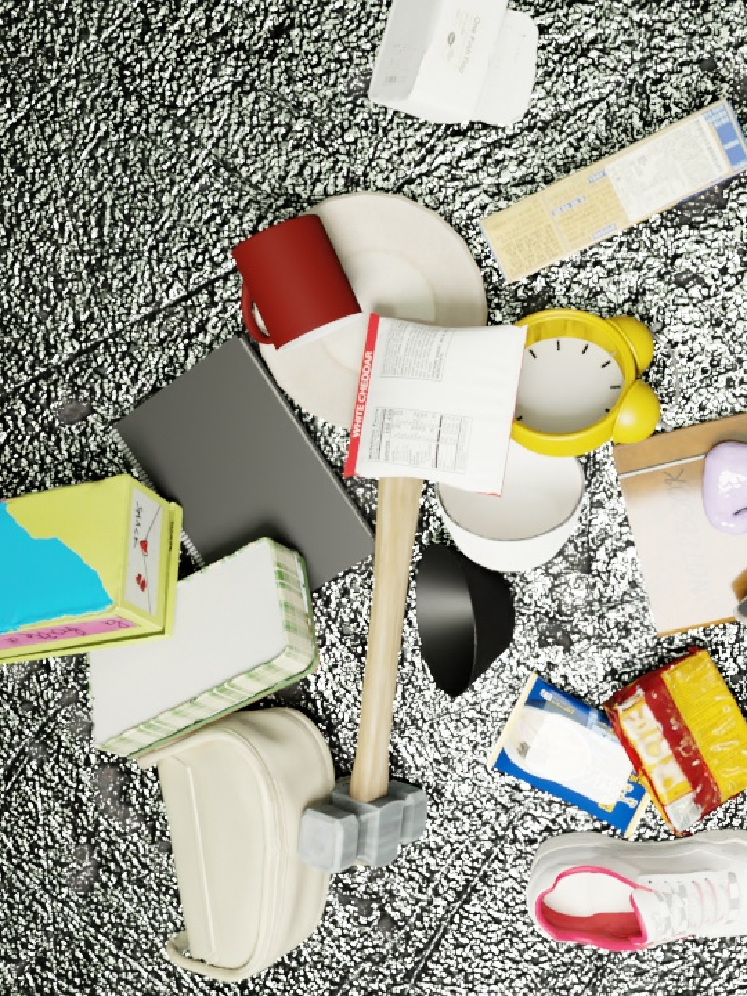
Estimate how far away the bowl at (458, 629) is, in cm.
102.3
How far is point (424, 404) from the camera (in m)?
0.948
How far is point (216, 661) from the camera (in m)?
1.003
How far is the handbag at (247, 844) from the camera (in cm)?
108.6
